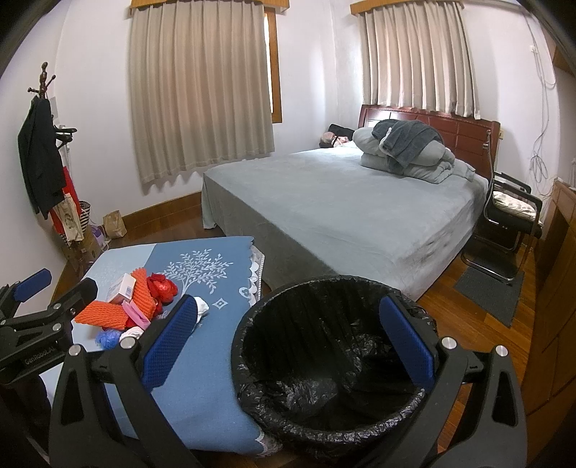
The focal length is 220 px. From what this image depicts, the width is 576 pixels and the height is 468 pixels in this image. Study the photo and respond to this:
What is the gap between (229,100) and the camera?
191.0cm

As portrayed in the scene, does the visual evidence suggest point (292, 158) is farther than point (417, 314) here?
Yes

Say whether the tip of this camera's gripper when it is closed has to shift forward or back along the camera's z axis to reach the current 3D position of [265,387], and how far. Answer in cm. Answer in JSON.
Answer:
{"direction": "forward", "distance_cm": 14.4}

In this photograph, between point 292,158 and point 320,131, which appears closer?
point 292,158

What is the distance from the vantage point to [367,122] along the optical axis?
2.41 metres

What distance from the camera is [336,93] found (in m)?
2.66

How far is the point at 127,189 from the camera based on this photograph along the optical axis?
175.7 cm

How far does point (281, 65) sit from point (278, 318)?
2.81 metres

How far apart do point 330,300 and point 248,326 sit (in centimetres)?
18.3

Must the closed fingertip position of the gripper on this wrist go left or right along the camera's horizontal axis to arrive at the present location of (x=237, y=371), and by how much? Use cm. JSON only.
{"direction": "left", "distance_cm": 7.7}

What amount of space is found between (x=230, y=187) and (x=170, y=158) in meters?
1.07

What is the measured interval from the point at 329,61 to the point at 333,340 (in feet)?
11.09

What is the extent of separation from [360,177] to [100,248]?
2.32 m

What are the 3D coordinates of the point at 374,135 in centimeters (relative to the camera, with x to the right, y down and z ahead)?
(60.5, -72.1, 137.0)

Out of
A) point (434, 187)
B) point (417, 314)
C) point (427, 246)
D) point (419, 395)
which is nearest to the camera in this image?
point (419, 395)

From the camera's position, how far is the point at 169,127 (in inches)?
67.22

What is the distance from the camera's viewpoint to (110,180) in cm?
160.4

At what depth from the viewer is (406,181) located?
1.22 metres

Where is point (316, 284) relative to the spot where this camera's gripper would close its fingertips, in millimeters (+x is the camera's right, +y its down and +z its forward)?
(54, 61, 310)

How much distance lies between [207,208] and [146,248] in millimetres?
1236

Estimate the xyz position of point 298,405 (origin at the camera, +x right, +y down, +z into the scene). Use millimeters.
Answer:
(18, 354, 364)

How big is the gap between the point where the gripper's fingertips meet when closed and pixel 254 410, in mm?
210

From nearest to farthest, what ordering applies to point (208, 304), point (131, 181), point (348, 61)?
point (208, 304) < point (131, 181) < point (348, 61)

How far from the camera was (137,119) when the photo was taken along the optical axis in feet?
4.93

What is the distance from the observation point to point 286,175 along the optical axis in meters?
1.37

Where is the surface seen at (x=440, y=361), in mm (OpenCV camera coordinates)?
(56, 47, 58)

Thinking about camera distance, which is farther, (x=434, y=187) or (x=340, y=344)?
(x=434, y=187)
